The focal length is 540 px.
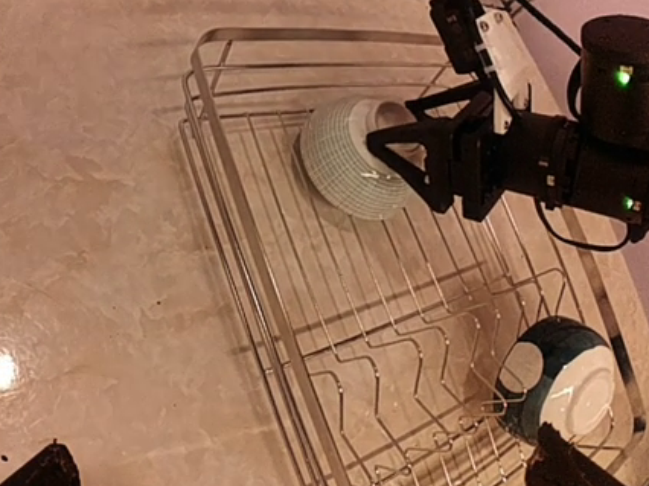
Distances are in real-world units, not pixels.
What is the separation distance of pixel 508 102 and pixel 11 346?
347 mm

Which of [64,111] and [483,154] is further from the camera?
[64,111]

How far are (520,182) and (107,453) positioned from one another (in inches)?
12.46

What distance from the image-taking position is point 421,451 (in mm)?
422

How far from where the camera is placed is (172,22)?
1.451 ft

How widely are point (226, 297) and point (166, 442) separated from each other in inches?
4.44

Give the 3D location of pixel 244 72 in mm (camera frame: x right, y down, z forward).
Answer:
(-71, -153, 462)

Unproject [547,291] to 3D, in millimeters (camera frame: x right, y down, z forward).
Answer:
(252, 57, 572)

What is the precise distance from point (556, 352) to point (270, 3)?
421 mm

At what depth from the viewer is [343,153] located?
406 mm

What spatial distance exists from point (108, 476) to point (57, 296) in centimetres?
12.2

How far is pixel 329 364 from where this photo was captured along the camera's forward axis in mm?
409

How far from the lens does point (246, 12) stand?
0.489 m

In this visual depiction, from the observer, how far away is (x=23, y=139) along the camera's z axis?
0.343 metres

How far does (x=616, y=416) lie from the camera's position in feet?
1.871

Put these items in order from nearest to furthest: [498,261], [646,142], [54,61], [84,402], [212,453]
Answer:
1. [646,142]
2. [84,402]
3. [212,453]
4. [54,61]
5. [498,261]

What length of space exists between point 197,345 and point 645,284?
2.299ft

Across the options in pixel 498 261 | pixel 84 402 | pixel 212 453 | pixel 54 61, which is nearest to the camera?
pixel 84 402

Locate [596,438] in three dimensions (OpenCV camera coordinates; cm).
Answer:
(31.0, 22.4, 53.4)

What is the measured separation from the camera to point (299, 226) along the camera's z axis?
43.7 centimetres

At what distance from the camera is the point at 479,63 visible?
0.311m

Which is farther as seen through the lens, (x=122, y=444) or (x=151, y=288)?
(x=151, y=288)

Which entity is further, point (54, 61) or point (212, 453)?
point (54, 61)
